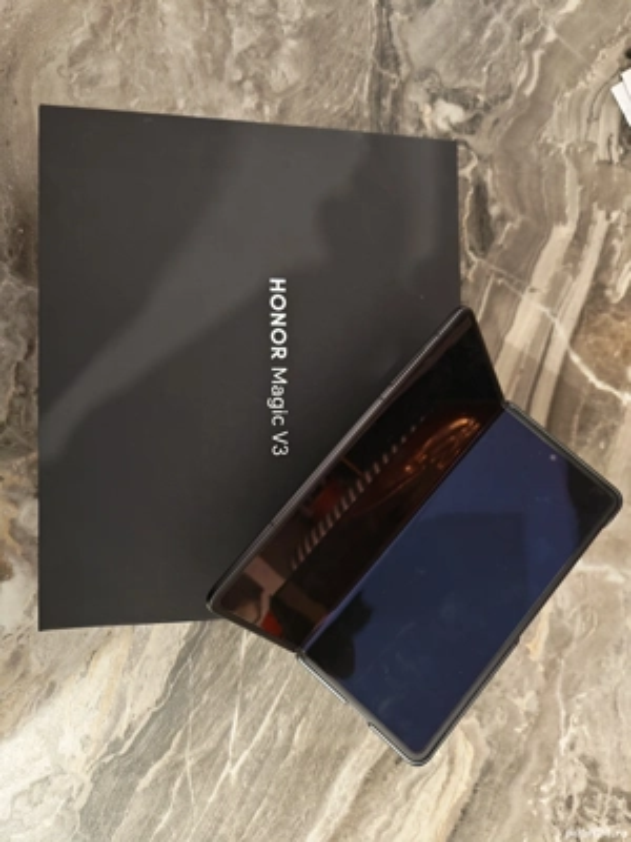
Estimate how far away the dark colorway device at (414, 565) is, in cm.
25.3
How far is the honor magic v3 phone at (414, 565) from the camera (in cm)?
25.3
